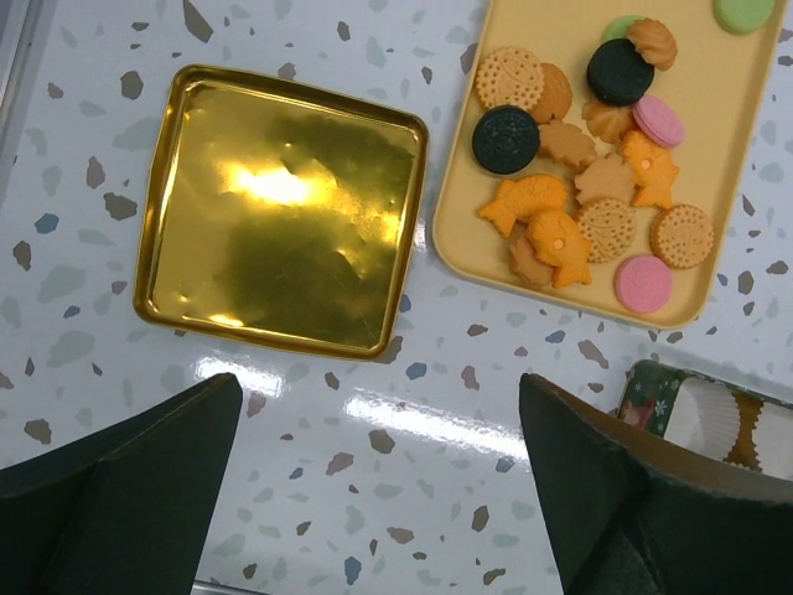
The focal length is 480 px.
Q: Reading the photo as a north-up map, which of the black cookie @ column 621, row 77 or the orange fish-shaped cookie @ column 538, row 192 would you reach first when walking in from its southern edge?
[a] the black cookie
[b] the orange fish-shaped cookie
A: b
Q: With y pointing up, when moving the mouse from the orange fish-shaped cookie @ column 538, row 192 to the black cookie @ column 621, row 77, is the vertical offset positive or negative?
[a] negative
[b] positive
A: b
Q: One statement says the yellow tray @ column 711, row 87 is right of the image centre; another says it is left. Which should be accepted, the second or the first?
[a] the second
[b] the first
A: b
